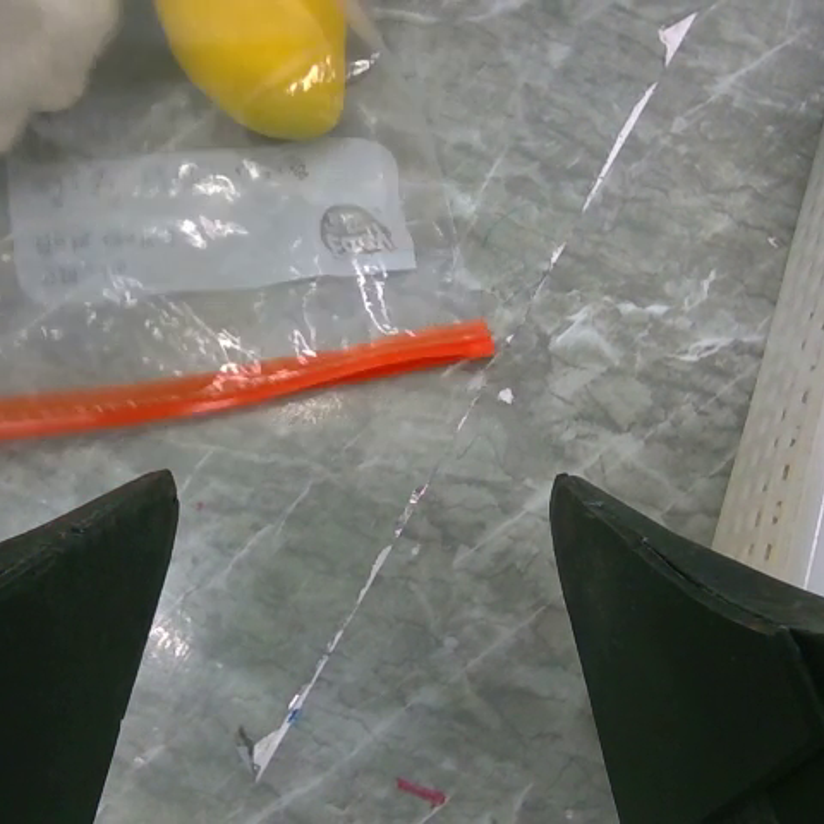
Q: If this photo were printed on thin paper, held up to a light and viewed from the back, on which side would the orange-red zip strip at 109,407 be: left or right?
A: Right
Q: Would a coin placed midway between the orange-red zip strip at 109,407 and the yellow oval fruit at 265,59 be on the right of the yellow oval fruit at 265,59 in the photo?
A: No
